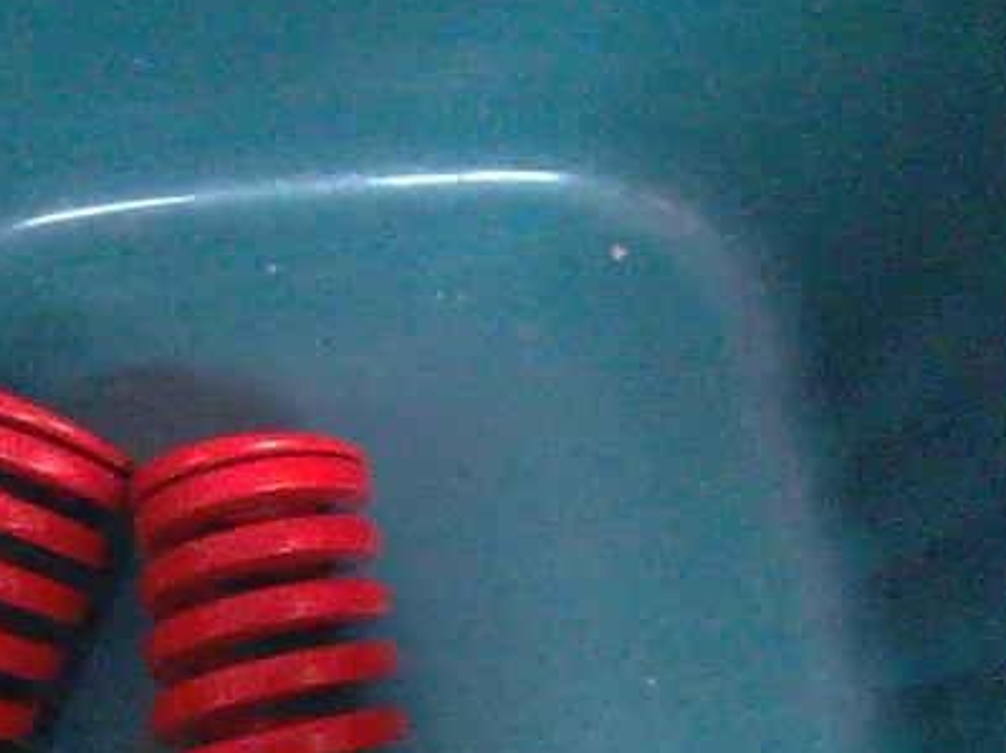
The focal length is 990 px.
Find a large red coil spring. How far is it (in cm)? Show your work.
Position in the image: (251, 534)
Endpoints: (165, 689), (396, 656)
Size in the image = sqrt((396 - 165)^2 + (689 - 656)^2) = 233 px
Real size ≈ 2.6 cm
Depth = focal length * real size / size in the image = 990 * 2.6 / 233 = 11.0 cm
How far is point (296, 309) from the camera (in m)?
0.146
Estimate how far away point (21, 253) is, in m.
0.145
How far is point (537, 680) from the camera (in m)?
0.132
